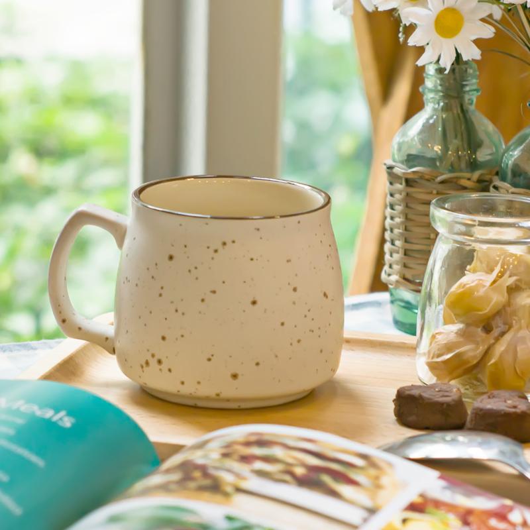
Q1. Edge to edge, how wide is the glass bottle vase at pixel 443,146? A rough figure will do. Spell it out.
A1. Six centimetres.

Q2. The brown cookie at pixel 430,407 or the glass bottle vase at pixel 443,146 bigger?
A2. The glass bottle vase.

Q3. Looking at this picture, how long is the wicker basket at pixel 417,220? A rough figure will do. Spell it out.
A3. Seven centimetres.

Q4. Tell me if the ceramic mug at pixel 217,289 would slide into a 20 centimetres opening without touching the sides.
A4. Yes.

Q5. Depth to the wicker basket at pixel 417,220, please. A rough figure will do. Spell it out.
A5. Seventy-nine centimetres.

